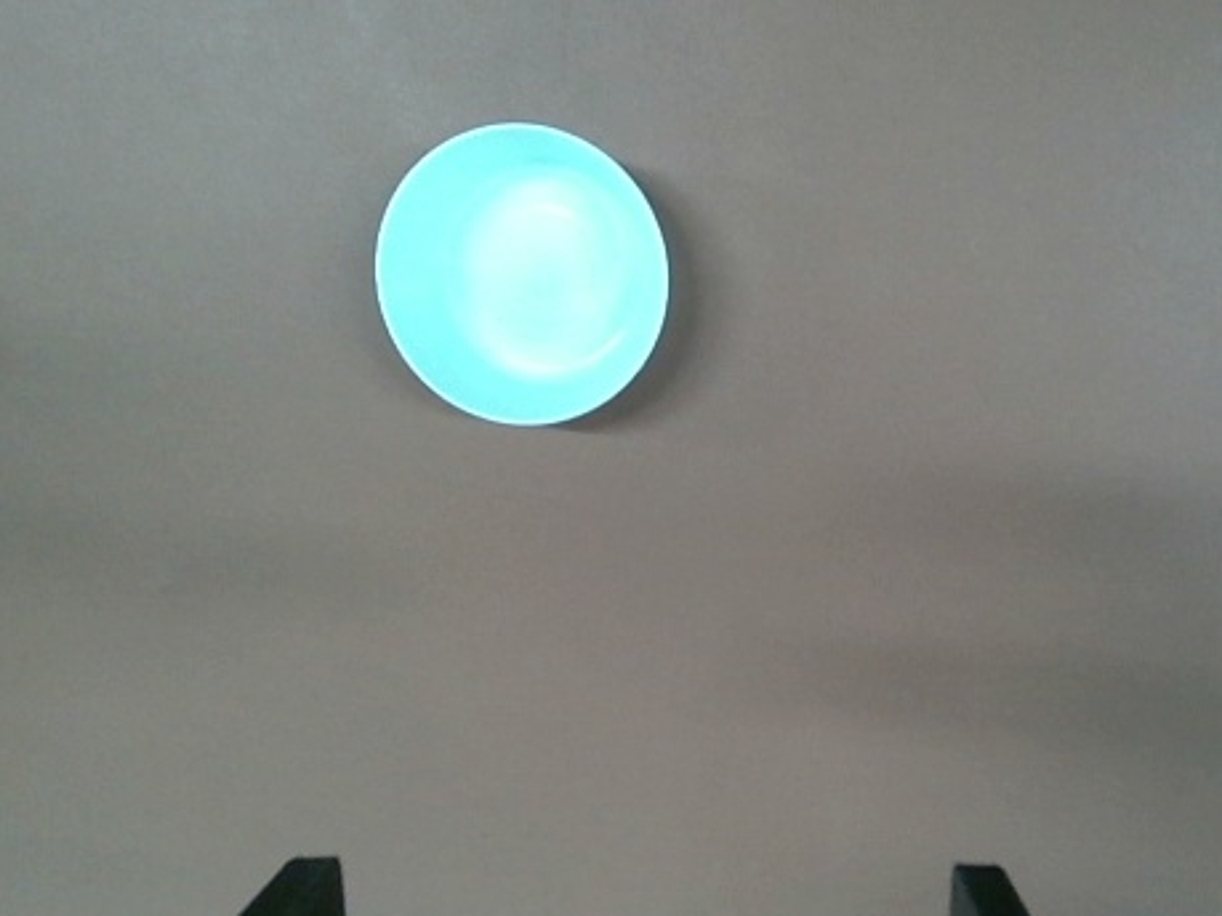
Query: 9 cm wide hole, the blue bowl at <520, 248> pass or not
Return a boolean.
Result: false
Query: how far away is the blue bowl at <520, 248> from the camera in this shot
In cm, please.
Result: Somewhere near 45.3 cm.
